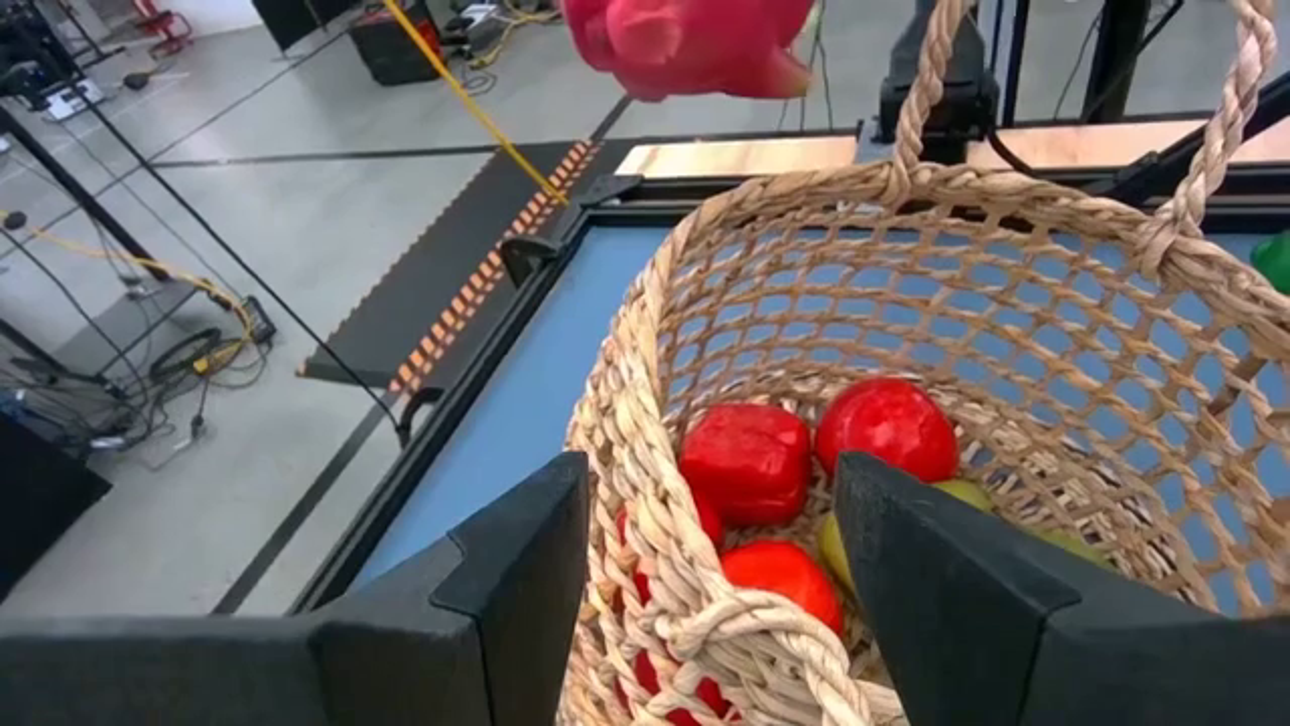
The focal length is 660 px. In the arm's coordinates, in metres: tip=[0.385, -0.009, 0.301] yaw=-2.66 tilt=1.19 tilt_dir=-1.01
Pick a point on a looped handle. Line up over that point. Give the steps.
Looped handle: pixel (756, 644)
Where the gripper would land: (767, 705)
Error right in the image ~ 0.001 m
Error up in the image ~ 0.010 m
Image right, in the arm's axes = (cos(yaw), sin(yaw)) = (cos(-2.66), sin(-2.66)) = (-0.886, -0.463)
Image up, in the arm's axes = (-sin(yaw), cos(yaw)) = (0.463, -0.886)
Move = error right * image right + error up * image up = 0.001 * (-0.886, -0.463) + 0.010 * (0.463, -0.886) = (0.004, -0.009) m
Target = tip + move = (0.385, -0.009) + (0.004, -0.009) = (0.389, -0.018) m
Distance to move = sqrt(0.004**2 + (-0.009)**2) = 0.010 m
Lined up before the move (within 0.02 m)? 0.010 < 0.02, so yes
